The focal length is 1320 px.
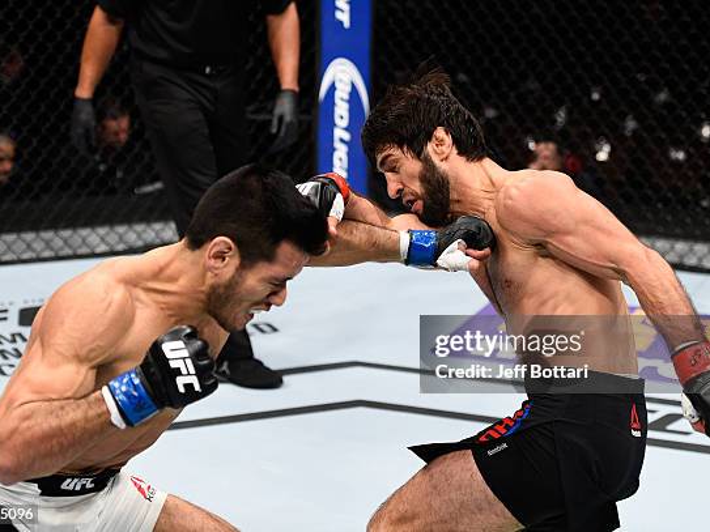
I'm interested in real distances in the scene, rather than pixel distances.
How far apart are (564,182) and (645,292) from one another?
0.26 meters

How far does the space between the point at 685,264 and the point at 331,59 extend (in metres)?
1.71

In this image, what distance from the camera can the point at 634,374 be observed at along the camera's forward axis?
98.4 inches

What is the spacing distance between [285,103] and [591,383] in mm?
2143

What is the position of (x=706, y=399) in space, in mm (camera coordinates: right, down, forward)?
(595, 226, 2230)

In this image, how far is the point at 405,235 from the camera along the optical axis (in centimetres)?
275

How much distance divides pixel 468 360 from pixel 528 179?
1.94 metres

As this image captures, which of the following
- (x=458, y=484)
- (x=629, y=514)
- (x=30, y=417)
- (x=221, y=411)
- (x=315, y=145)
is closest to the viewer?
(x=30, y=417)

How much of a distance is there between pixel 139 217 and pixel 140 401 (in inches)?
152

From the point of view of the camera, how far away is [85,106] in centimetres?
429

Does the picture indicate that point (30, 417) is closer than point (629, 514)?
Yes

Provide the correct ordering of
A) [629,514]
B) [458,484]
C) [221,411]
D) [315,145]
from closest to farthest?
1. [458,484]
2. [629,514]
3. [221,411]
4. [315,145]

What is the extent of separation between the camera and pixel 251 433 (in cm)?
366

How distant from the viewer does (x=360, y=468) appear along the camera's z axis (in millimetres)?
3447

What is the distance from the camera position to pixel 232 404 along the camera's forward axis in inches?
152

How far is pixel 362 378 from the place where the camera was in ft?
13.5

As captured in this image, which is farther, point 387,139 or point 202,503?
point 202,503

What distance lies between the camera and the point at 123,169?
585 centimetres

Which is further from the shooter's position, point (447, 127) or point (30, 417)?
point (447, 127)

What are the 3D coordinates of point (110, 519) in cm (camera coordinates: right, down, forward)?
(-45, 47, 243)

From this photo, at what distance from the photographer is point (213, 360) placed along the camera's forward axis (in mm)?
2065

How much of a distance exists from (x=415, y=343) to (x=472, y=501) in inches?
81.0

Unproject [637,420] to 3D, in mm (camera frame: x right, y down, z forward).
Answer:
(531, 290, 2476)
